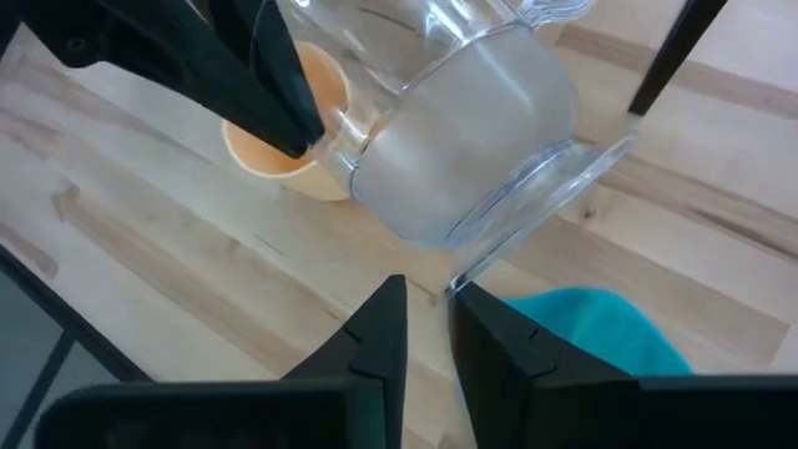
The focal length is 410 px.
Operator: Seen from the camera, to align the gripper with the cup, should I move the gripper left or right?
Robot: left
Operator: To put the teal cloth at (589, 316) dead centre, is aiming the camera a bit more to the right the correct fix?
Robot: yes
Operator: Pushing it away from the image centre, which direction does the teal cloth at (589, 316) go: left or right?
Robot: right
